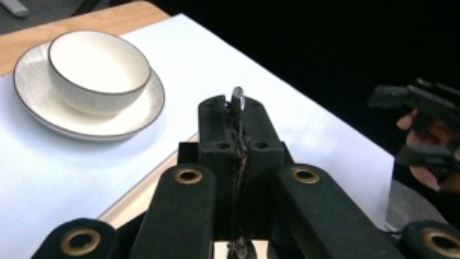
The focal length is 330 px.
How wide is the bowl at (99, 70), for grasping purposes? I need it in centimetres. about 11.4 centimetres
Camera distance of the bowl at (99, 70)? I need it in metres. about 0.416 metres
